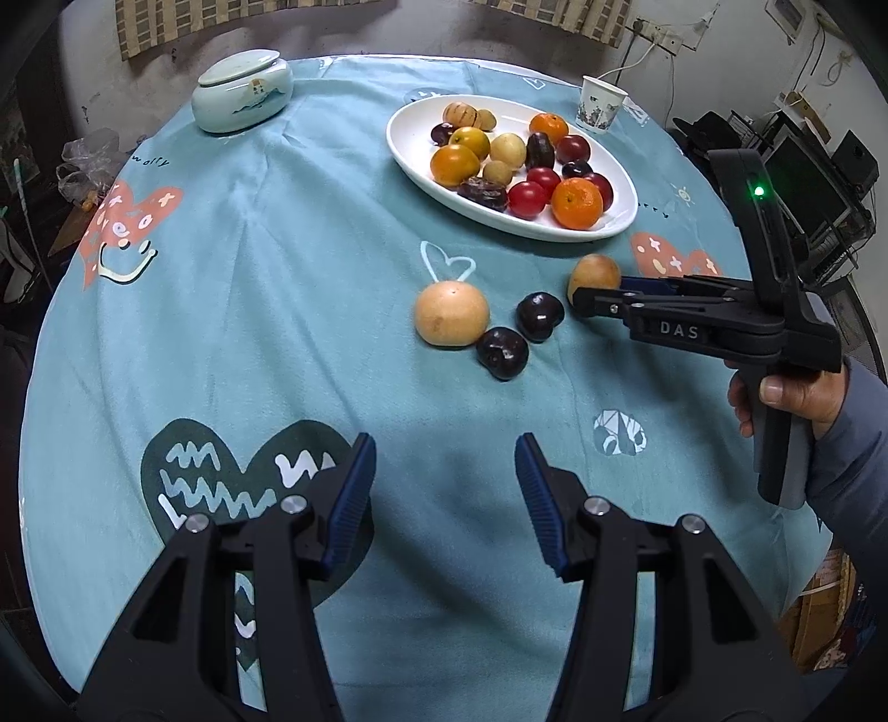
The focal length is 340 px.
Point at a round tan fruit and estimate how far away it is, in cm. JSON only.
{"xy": [451, 314], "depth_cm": 19.0}
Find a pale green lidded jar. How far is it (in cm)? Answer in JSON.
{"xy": [243, 99], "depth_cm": 25.3}
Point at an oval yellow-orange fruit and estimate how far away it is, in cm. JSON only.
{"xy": [594, 275], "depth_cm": 21.3}
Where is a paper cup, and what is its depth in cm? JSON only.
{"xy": [601, 104], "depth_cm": 35.7}
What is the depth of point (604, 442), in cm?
19.8
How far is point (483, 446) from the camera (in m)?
0.186
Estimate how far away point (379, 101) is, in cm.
34.0
